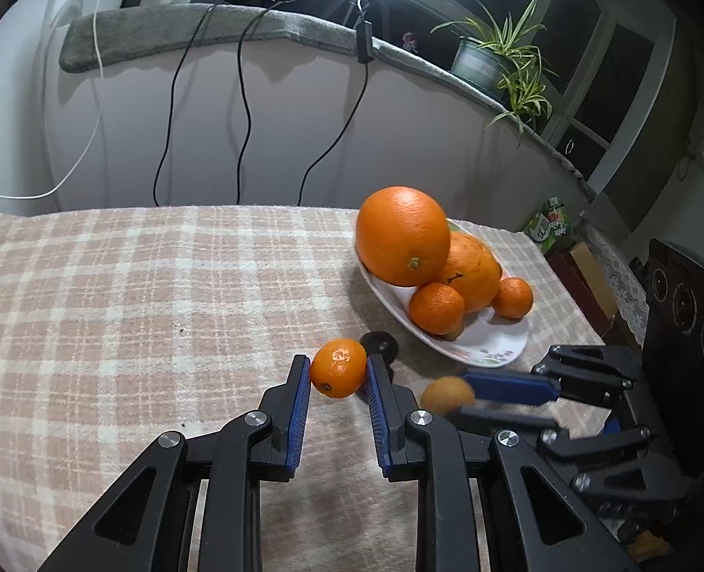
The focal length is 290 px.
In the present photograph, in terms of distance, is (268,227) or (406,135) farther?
(406,135)

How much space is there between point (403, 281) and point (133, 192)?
0.43 meters

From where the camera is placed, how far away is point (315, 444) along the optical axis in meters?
0.14

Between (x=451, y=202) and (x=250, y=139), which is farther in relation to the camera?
(x=451, y=202)

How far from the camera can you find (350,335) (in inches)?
7.75

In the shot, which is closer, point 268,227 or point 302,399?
point 302,399

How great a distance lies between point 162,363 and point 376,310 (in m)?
0.15

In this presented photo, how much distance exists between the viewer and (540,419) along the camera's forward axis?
0.322 ft

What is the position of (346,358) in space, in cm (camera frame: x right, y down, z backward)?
(-0.2, 3.0, -11.7)

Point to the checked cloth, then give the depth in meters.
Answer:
(133, 306), 0.145 meters

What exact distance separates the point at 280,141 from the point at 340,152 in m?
0.10

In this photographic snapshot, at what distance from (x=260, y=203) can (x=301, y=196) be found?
0.07 meters

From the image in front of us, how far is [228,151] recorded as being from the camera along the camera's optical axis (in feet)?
1.20

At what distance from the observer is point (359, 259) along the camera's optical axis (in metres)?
0.20

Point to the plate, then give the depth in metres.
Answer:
(480, 349), 0.204 metres

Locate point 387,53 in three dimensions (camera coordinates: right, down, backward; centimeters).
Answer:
(5.6, -33.4, -31.2)

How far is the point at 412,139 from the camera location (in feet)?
1.51

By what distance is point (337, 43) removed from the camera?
0.28 metres

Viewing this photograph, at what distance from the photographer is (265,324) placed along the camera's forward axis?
0.18 metres
